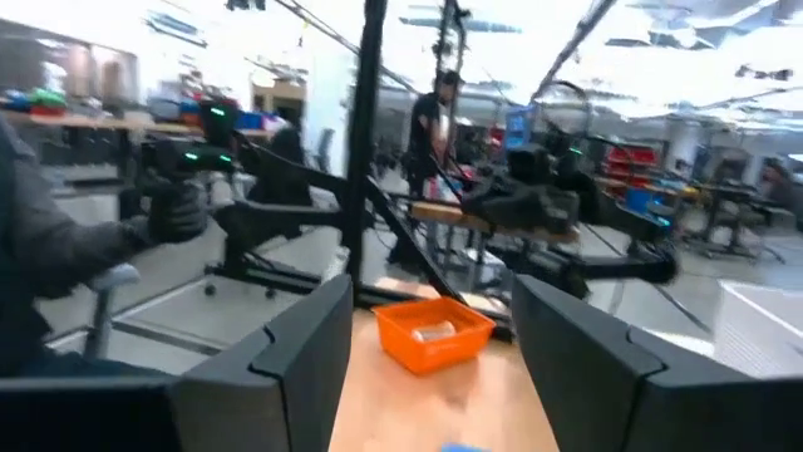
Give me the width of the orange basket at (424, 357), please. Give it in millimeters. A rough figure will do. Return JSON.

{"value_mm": 171}

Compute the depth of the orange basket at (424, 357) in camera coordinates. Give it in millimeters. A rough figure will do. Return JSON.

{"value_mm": 544}

